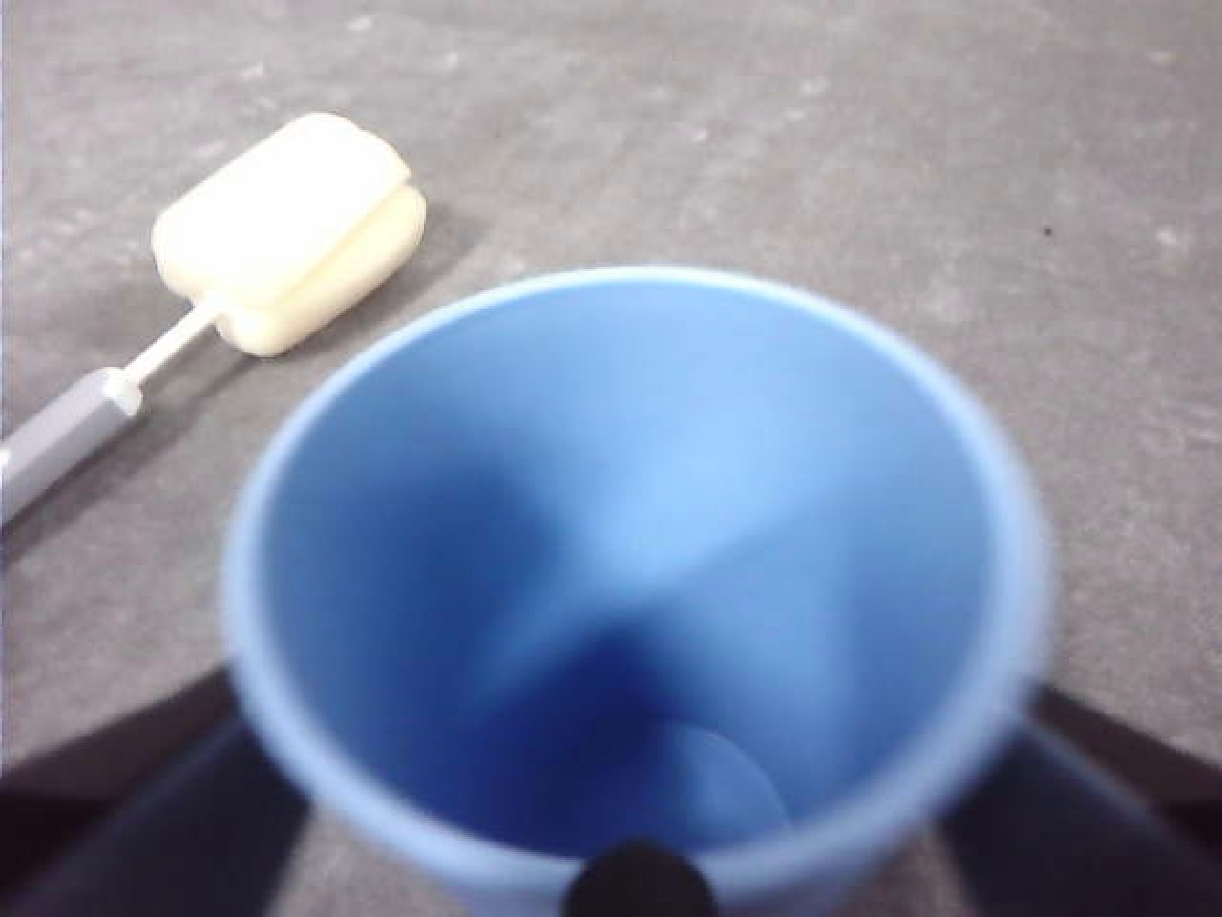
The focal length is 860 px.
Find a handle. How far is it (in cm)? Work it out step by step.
Position in the image: (100, 405)
Edges: (38, 412), (78, 463)
Span in the image = √((78 − 38)² + (463 − 412)²) = 65 px
Real span ≈ 1.7 cm
Distance = focal length × real span ÷ span in the image = 860 × 1.7 ÷ 65 = 22.5 cm
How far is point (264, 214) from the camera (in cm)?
25.8
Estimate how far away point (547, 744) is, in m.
0.155
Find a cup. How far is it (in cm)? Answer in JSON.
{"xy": [631, 553], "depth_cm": 14.1}
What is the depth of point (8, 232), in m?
0.344
